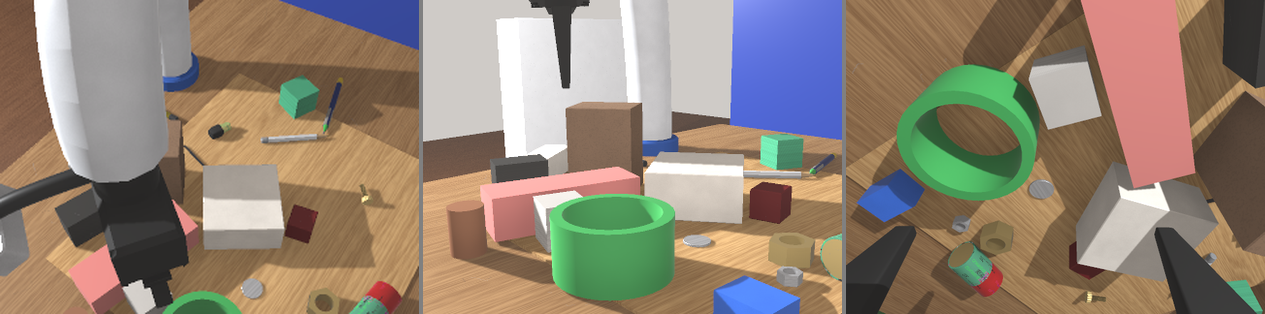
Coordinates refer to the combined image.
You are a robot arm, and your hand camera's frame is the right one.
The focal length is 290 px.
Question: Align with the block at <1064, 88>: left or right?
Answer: right

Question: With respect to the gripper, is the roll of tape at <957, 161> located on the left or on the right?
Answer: left

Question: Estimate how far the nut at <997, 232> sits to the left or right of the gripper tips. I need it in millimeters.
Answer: left by 63 millimetres

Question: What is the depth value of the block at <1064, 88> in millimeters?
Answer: around 190 millimetres

